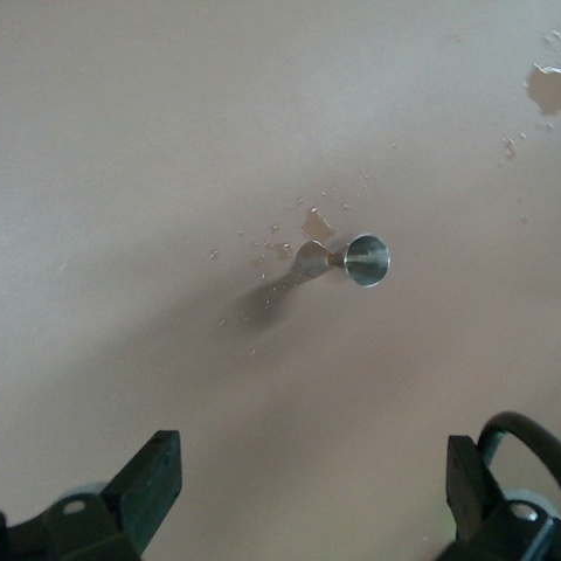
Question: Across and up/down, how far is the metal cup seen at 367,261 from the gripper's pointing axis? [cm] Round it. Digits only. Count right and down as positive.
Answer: (+3, -6)

